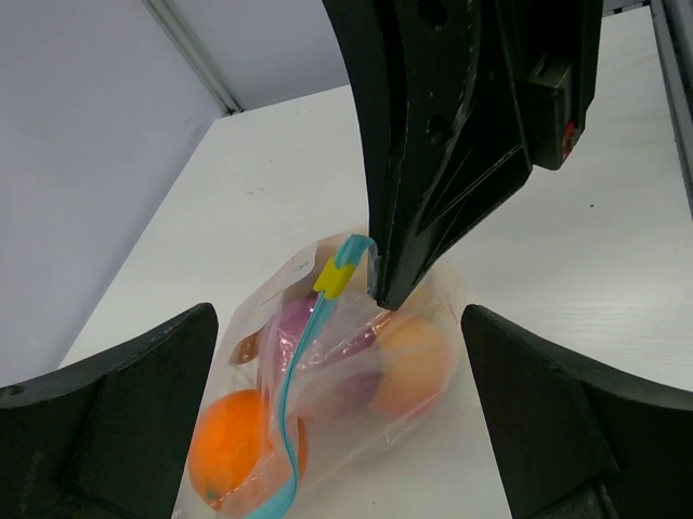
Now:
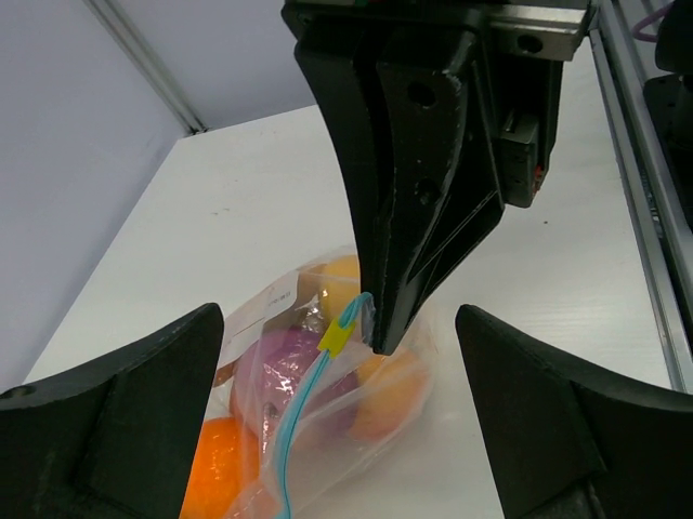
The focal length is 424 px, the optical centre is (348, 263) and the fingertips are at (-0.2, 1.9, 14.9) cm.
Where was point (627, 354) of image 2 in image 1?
[678, 346]
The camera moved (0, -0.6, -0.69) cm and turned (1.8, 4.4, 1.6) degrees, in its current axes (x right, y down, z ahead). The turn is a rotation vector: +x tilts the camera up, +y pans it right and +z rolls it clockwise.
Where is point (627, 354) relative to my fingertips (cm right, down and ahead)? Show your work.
Same point in image 1: (678, 346)
Lens distortion: small
Without the rotation = (678, 346) rotated by (-1.8, -4.4, -1.6) degrees = (633, 347)
Disparity in y = 347 - 354 = -7 px, too small to triangulate
Depth by eye ~ 30.3 cm
Right of the camera ~ 20.3 cm
Down from the camera ~ 6.6 cm
Offset = (right, down, depth) - fingertips = (20.3, 6.6, 30.3) - (-0.2, 1.9, 14.9) = (20.5, 4.7, 15.4) cm
Between the fingers? no
